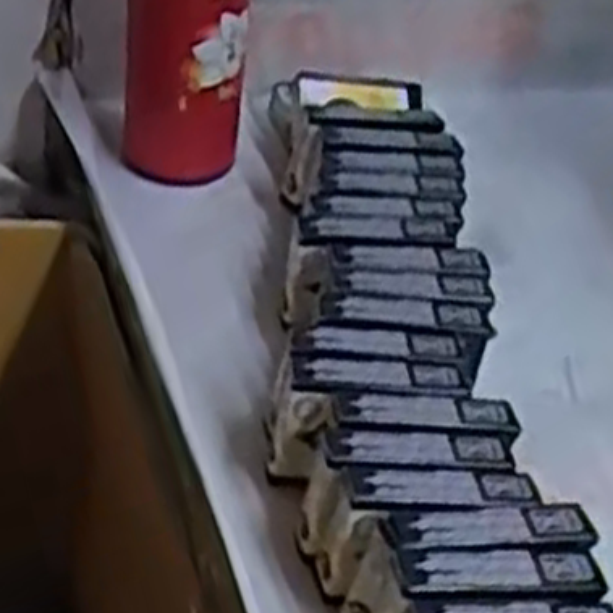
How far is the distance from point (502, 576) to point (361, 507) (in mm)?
56

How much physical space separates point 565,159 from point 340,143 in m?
0.204

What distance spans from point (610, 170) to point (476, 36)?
0.129 m

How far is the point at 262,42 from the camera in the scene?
802 millimetres

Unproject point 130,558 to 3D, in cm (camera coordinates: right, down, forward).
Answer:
(-12.5, 18.0, 90.0)

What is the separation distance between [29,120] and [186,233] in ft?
0.574

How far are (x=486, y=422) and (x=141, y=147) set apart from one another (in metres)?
0.307

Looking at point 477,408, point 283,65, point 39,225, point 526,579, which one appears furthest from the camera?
point 283,65

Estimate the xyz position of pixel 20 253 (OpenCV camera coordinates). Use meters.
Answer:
(-0.159, -0.030, 0.711)

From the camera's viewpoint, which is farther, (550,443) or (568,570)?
(550,443)

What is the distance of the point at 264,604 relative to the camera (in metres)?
0.487

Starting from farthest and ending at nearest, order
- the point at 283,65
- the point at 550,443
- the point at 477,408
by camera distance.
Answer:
the point at 283,65 → the point at 550,443 → the point at 477,408

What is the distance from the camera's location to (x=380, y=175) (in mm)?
651

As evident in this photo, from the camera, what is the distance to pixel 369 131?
69.5cm

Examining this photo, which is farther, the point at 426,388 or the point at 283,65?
the point at 283,65

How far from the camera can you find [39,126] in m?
0.805

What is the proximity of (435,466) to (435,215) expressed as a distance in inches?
7.18

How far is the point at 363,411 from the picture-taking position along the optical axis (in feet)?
1.649

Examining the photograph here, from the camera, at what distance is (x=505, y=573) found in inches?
17.35

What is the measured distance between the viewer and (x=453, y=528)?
17.94 inches

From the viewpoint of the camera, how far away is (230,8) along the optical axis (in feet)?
2.267

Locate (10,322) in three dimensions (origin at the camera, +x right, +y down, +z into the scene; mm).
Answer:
(-172, 9, 741)

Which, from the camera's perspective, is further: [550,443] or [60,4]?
[60,4]
